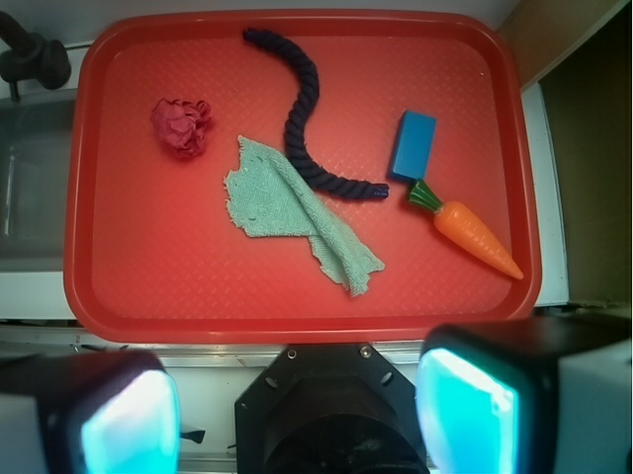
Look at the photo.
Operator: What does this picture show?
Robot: A red tray holds a crumpled pink item, a dark twisted rope, a green cloth, a blue block and an orange carrot, with parts of a gripper at the bottom edge.
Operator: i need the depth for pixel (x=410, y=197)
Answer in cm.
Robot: 28
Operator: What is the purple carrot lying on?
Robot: The carrot is orange rather than purple, and it is lying on a red tray.
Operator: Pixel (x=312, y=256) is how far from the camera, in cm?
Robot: 29
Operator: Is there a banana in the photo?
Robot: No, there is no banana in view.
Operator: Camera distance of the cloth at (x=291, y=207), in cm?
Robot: 29
